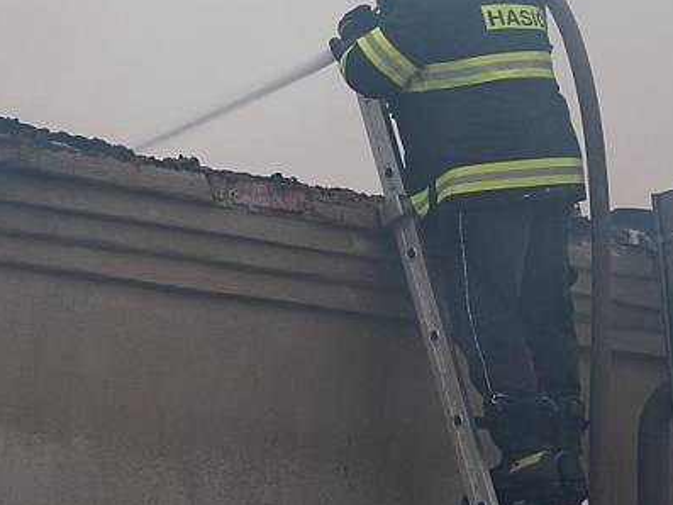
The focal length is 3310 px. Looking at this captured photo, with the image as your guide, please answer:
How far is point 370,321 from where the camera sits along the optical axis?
30.5 ft

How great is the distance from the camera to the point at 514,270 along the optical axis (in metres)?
8.76

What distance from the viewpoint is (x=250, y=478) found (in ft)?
28.3

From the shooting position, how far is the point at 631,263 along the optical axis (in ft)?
34.9

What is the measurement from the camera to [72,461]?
8.01 metres

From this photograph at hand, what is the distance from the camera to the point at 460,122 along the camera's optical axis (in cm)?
885

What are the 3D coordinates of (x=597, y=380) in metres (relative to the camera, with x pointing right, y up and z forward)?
(0.66, -0.32, 8.36)

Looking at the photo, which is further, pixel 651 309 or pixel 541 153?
pixel 651 309

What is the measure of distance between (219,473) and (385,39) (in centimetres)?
126

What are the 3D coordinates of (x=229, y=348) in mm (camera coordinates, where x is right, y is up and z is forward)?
(-280, -251, 8666)

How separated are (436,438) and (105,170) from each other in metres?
1.75

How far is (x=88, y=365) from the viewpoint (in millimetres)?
8138

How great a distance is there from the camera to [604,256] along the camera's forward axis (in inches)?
334

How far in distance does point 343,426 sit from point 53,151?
4.84 ft

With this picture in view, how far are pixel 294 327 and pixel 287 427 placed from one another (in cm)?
28

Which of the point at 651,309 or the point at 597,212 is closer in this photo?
the point at 597,212

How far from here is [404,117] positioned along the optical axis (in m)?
9.15

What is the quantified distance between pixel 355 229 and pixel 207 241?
711 mm

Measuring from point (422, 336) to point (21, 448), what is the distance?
143 centimetres

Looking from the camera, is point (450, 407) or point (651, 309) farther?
point (651, 309)

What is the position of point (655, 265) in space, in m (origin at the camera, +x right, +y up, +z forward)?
(1.04, -0.04, 10.75)
